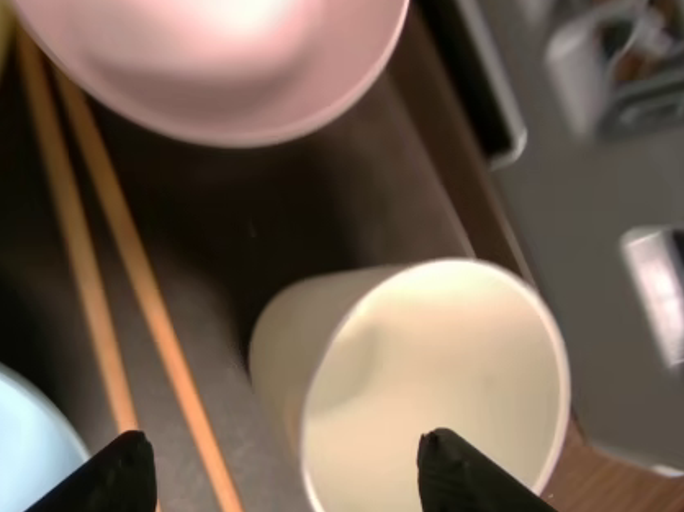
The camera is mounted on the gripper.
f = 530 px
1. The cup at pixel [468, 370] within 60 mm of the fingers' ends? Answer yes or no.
no
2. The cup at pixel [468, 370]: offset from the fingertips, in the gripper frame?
right 60 mm, down 31 mm, forward 67 mm
